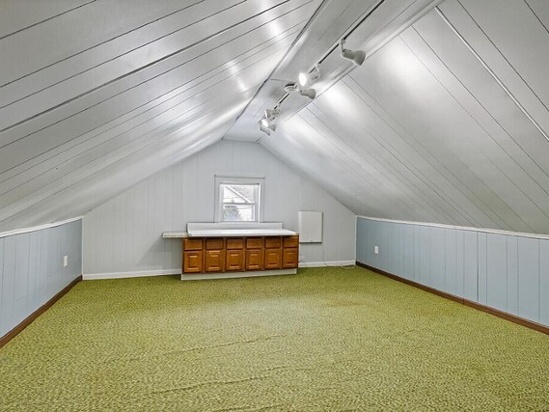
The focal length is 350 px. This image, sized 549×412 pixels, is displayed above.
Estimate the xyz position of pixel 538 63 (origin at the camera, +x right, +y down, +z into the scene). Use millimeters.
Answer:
(1379, -745, 1815)

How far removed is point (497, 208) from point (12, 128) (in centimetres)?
377

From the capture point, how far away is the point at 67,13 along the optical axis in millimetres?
813

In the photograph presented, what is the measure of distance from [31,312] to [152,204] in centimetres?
250

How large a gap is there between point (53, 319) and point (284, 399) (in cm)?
263

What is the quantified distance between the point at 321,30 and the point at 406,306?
3.19 meters

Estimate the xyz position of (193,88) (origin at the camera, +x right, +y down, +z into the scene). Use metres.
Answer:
(-0.48, -0.70, 2.05)

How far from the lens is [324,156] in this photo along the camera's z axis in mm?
4792

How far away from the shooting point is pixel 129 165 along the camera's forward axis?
11.4 feet

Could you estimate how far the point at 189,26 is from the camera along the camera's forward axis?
1.24 meters

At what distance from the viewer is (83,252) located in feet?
17.2

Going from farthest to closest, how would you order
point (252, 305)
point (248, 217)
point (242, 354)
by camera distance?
point (248, 217) → point (252, 305) → point (242, 354)

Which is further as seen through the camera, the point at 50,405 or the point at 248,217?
the point at 248,217

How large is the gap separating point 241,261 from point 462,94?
3896 mm

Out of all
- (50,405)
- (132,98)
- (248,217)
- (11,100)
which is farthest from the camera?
(248,217)

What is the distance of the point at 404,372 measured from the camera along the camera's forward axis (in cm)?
242

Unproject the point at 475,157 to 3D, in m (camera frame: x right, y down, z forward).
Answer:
(1.63, -0.39, 2.83)

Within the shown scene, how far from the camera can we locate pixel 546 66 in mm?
1803

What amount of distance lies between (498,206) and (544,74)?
5.84ft

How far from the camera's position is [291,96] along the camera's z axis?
3.48 meters

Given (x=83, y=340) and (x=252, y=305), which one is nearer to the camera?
(x=83, y=340)

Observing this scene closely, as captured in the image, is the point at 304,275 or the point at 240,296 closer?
the point at 240,296

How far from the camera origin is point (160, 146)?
3327 millimetres
